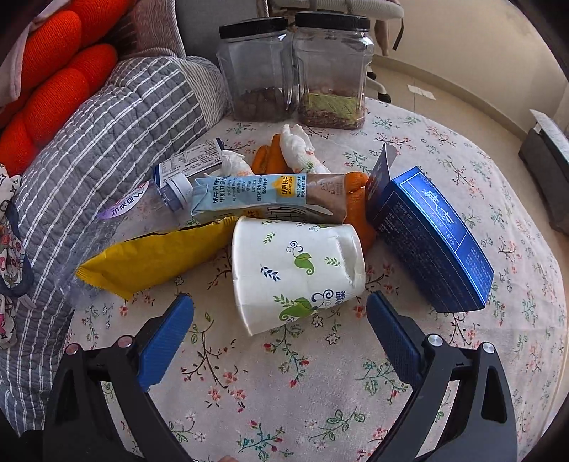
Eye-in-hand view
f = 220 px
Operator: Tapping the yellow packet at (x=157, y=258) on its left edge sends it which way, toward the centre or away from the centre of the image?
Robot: Toward the centre
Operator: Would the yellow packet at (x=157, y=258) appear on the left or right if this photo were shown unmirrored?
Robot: Left
